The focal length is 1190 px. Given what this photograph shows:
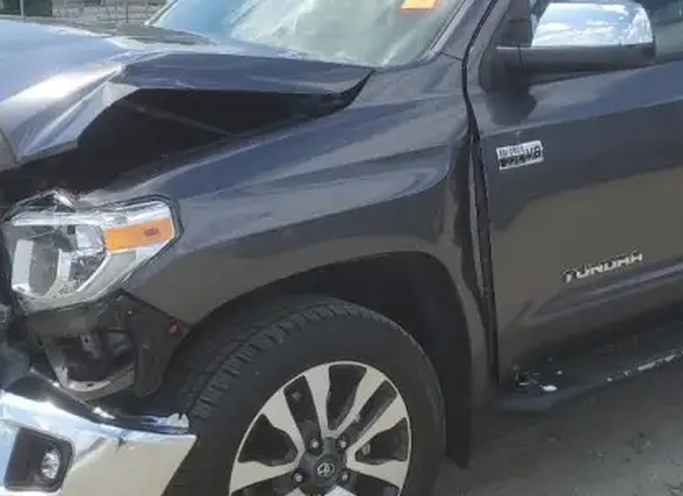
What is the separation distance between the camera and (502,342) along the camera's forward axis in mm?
3492

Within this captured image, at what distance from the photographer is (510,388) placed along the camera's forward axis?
360 cm

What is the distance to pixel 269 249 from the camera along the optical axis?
294 cm

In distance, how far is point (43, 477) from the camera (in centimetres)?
282

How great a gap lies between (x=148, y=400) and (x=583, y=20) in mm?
1601

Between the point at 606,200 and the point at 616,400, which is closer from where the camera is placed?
the point at 606,200

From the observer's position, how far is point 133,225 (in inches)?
109

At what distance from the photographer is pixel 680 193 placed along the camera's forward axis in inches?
151

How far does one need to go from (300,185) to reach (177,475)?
0.75m

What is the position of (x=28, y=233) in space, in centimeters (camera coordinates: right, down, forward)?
(-72, -4, 286)

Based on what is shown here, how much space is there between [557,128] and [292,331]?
1.09 m

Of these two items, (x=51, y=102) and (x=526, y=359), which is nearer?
(x=51, y=102)

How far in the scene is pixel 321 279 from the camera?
325 cm

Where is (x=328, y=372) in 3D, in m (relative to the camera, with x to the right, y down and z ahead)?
(-0.03, 0.31, 3.03)

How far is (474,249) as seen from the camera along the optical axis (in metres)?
3.36

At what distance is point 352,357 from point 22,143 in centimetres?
95

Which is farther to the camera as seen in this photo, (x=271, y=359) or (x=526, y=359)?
(x=526, y=359)

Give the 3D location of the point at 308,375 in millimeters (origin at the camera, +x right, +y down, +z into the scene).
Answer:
(-78, 316, 2995)

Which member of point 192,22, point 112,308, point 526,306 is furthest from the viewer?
point 192,22

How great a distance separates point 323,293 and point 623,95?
3.87 ft

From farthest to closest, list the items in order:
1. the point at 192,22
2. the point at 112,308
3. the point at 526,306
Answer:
the point at 192,22
the point at 526,306
the point at 112,308

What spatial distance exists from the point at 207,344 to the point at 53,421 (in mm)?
387

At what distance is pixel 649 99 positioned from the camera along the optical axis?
3.74 m
